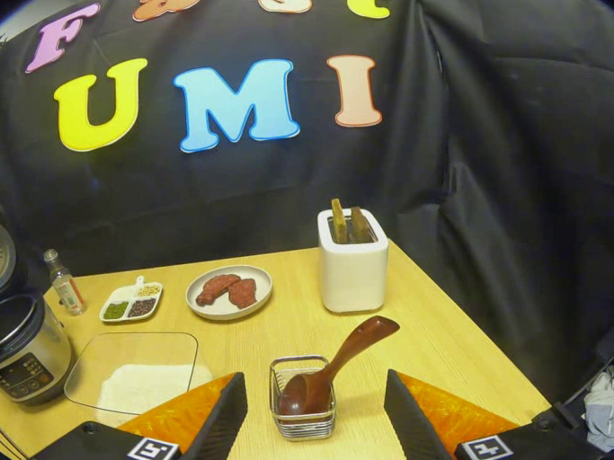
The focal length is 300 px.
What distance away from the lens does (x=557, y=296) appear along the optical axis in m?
0.592

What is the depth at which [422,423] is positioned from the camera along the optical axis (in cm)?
7.8

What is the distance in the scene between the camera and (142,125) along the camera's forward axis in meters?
0.719

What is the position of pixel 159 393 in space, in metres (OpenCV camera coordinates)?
(-0.234, 0.280, 0.337)

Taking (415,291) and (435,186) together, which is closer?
(415,291)

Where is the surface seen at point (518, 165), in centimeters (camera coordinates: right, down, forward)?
(64.2, -24.6, 69.5)

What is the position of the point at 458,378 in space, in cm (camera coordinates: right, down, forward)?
(24.4, 26.3, 35.9)

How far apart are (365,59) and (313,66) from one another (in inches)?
7.84

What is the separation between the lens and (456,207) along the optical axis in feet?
2.957

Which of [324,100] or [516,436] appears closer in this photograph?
[516,436]

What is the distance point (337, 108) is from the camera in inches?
34.72

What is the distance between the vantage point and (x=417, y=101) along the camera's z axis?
0.906 metres

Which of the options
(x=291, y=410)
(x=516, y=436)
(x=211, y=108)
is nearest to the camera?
(x=516, y=436)

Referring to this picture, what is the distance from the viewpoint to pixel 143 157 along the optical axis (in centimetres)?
75.5

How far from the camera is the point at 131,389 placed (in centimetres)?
33.4

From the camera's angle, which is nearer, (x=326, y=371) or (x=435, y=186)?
(x=326, y=371)

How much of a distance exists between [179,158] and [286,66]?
0.470 m

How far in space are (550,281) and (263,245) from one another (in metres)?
0.938

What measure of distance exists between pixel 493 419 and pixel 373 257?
440 mm

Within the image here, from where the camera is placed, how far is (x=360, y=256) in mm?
505

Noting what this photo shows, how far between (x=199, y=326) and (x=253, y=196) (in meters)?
0.502

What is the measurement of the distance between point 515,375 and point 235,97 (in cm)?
103.0

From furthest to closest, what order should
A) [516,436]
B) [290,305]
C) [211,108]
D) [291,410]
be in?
1. [211,108]
2. [290,305]
3. [291,410]
4. [516,436]
